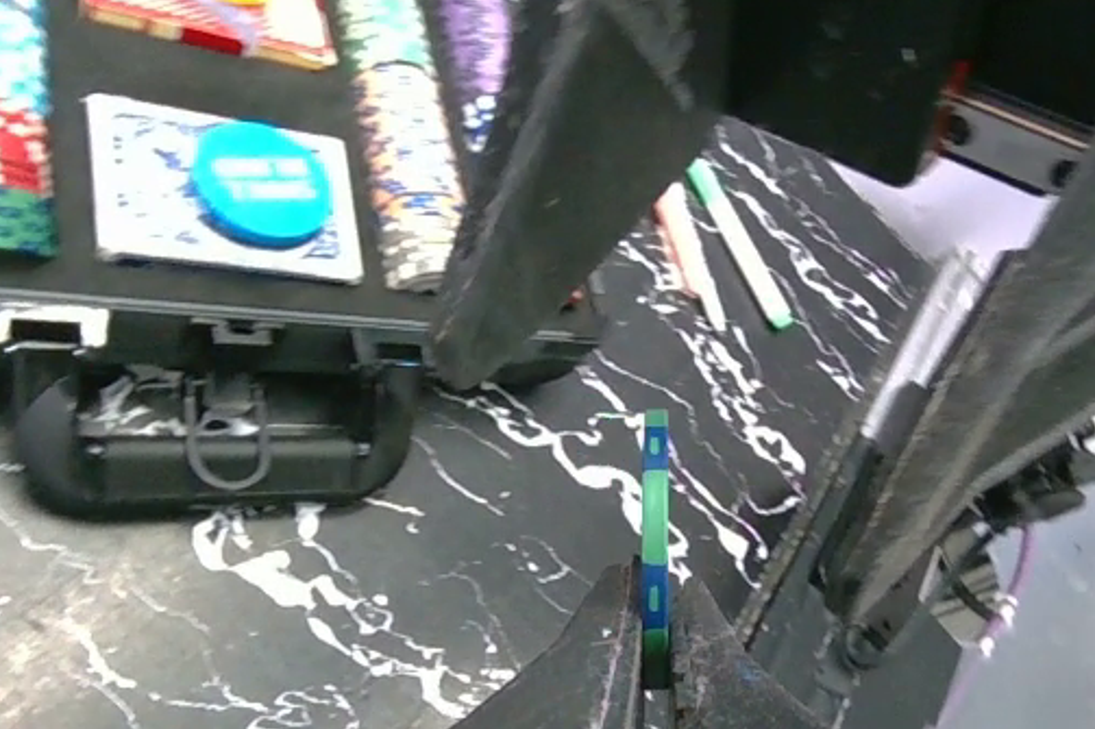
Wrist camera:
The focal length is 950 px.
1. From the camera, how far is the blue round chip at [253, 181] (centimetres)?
Its depth is about 33.8 cm.
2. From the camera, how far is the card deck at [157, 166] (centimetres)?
Its depth is about 33.6 cm.
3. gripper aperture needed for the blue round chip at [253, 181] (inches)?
Around 1.9 in across.
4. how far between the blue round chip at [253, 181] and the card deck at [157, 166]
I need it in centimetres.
I'd say 3.4 cm.
